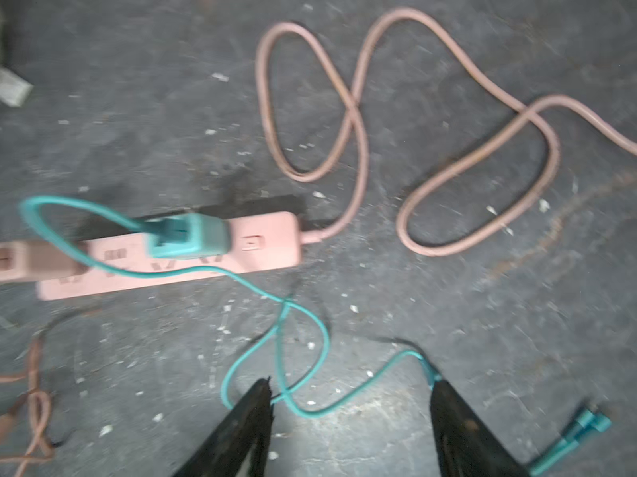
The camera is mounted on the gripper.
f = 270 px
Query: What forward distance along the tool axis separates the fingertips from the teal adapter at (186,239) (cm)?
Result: about 9.6 cm
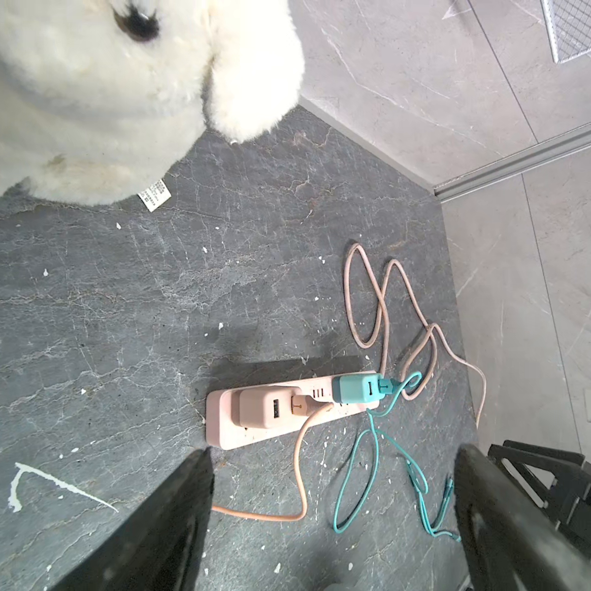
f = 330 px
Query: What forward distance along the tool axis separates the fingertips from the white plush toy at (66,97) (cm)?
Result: about 6.8 cm
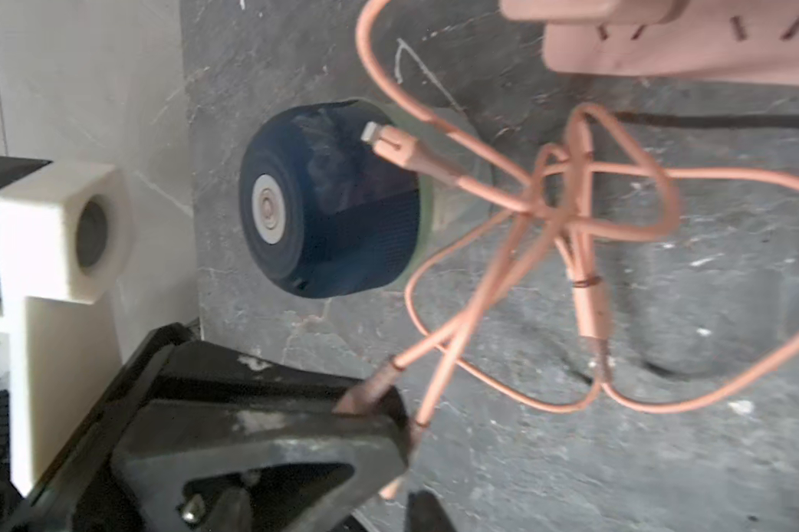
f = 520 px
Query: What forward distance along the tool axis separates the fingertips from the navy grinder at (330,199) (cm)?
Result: about 13.1 cm
